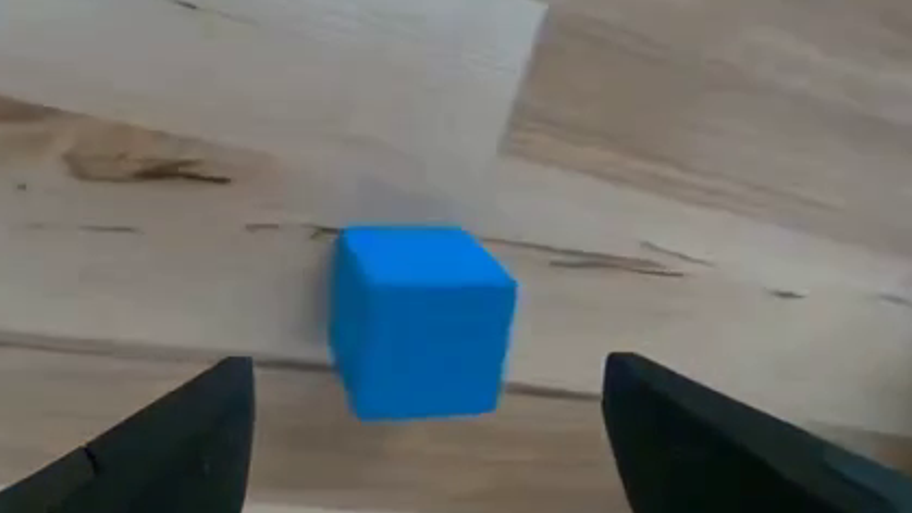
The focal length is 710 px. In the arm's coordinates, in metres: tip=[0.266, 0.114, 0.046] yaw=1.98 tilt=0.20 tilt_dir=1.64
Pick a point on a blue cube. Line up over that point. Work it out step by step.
Blue cube: pixel (418, 318)
Going straight down, the gripper lands at: (398, 304)
Error right in the picture ≈ 0.004 m
Error up in the picture ≈ -0.003 m
Picture right, in the arm's axes = (cos(yaw), sin(yaw)) = (cos(1.98), sin(1.98)) = (-0.398, 0.917)
Picture up, in the arm's axes = (-sin(yaw), cos(yaw)) = (-0.917, -0.398)
Move = error right × picture right + error up × picture up = 0.004 × (-0.398, 0.917) + (-0.003) × (-0.917, -0.398) = (0.001, 0.005) m
Goal = tip + move = (0.266, 0.114) + (0.001, 0.005) = (0.267, 0.119) m
Distance to move = √(0.001² + 0.005²) = 0.005 m
Lined up already (within 0.02 m)? 0.005 < 0.02, so yes
